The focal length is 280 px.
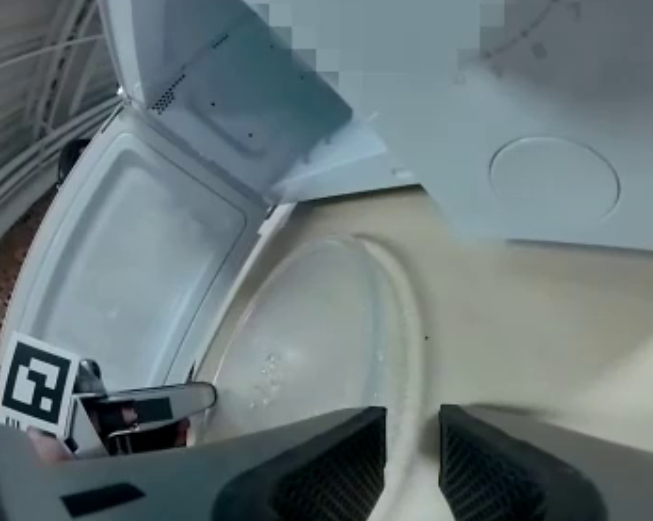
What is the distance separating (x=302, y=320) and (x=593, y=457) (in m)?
0.186

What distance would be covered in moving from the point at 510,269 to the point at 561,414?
0.062 metres

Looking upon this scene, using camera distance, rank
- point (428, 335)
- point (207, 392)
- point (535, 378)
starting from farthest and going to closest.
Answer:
point (207, 392) → point (428, 335) → point (535, 378)

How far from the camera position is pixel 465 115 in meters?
0.059

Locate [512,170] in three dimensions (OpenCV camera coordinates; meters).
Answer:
(0.049, -0.026, 0.064)

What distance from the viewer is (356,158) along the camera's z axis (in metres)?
0.178

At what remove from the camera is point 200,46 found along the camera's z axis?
0.309 m

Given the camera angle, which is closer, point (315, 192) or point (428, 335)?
point (428, 335)

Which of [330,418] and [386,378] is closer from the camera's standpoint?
[330,418]

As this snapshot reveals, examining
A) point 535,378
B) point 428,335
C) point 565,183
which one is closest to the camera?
point 565,183

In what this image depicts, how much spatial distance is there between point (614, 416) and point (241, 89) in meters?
0.459

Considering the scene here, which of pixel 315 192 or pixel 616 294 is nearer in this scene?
pixel 616 294

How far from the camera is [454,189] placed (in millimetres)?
88

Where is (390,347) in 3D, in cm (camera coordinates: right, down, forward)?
(3.1, 4.4, 13.8)

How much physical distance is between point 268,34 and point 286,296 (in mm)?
376

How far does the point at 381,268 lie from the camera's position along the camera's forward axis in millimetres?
174

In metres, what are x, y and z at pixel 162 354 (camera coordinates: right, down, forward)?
(-0.218, 0.118, 0.361)

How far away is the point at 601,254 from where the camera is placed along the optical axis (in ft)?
0.238

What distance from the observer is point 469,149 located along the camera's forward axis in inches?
2.67

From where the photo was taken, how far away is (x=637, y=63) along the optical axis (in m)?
0.022

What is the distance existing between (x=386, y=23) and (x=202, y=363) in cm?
42.2

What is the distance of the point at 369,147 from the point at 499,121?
0.123m

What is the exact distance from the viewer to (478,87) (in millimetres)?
50
